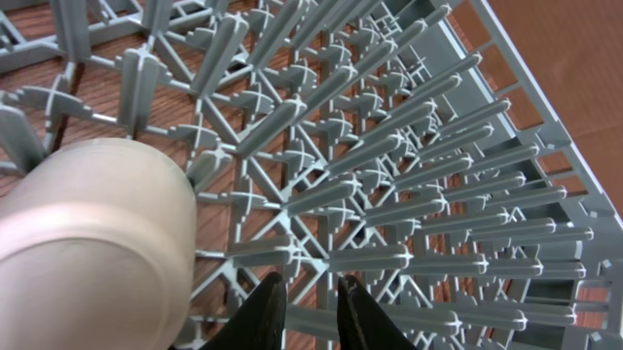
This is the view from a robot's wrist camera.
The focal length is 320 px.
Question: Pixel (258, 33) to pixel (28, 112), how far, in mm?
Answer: 162mm

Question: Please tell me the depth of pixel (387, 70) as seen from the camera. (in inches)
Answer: 12.9in

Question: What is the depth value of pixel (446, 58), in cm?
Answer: 34.3cm

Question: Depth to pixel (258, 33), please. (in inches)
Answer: 10.1in

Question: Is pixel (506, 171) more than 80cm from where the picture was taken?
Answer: Nope

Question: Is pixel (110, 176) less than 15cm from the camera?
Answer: Yep

